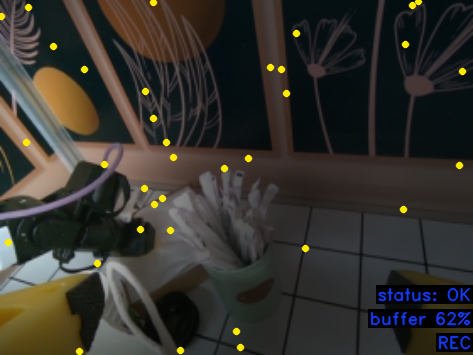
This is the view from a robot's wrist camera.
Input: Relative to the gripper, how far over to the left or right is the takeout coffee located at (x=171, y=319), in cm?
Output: 10.7 centimetres to the left
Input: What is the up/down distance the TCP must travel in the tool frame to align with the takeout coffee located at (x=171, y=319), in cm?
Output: 33.9 centimetres down
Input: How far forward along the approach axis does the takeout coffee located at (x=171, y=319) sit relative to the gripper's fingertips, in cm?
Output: 25.2 centimetres
